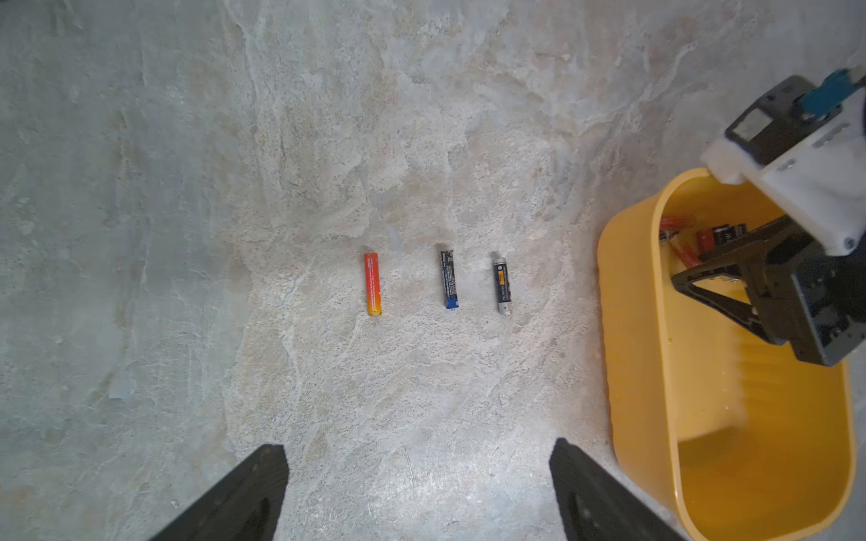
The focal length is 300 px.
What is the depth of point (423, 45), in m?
0.242
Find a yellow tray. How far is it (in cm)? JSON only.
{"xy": [732, 419], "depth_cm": 27.8}
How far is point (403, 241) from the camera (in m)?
0.232
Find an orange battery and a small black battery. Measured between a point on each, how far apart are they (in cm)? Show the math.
Orange battery: at (371, 258), depth: about 21.8 cm
Small black battery: at (500, 269), depth: about 23.7 cm
Difference in the image plane: about 9.8 cm
Depth difference = 23.7 - 21.8 = 1.9 cm
Straight-line distance = sqrt(difference in the image plane^2 + depth difference^2) = sqrt(9.8^2 + 1.9^2) = 10.0 cm
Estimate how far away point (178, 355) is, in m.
0.198
